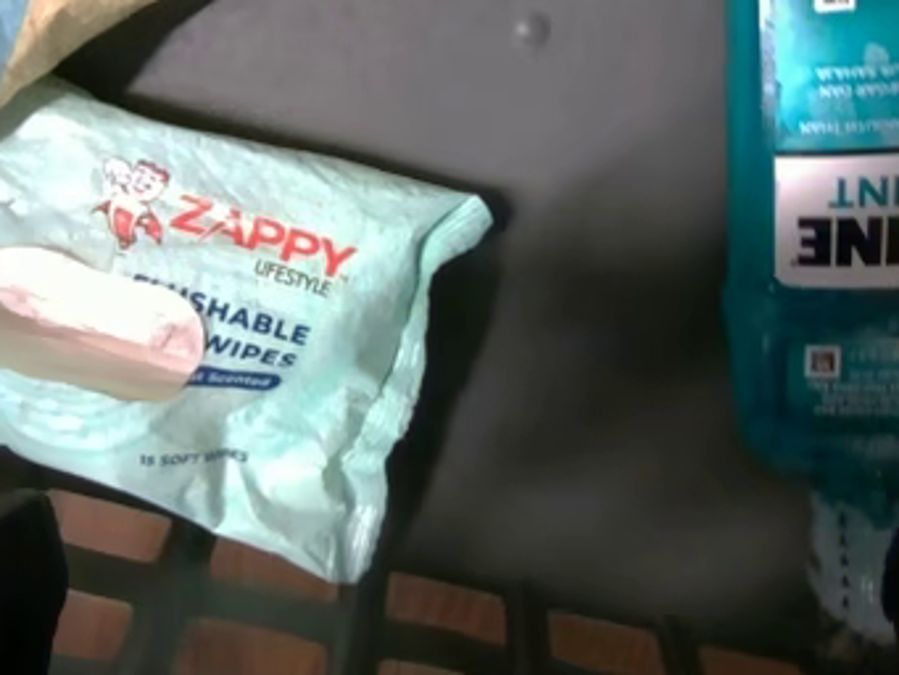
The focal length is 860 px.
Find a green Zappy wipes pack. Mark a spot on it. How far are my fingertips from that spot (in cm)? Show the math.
Where the fingertips would meet: at (461, 546), depth ≈ 9.5 cm
Green Zappy wipes pack: at (296, 241), depth ≈ 15.0 cm
Forward = object depth − fingertip depth = 15.0 − 9.5 = 5.5 cm
Right of the fingertips ≈ -2.9 cm
Down from the fingertips ≈ -3.4 cm
Straight-line distance = √(forward² + right² + down²) = √(5.5² + (-2.9)² + (-3.4)²) = 7.1 cm
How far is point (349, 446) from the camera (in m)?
0.161
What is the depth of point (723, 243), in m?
0.178
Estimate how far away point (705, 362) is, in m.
0.185
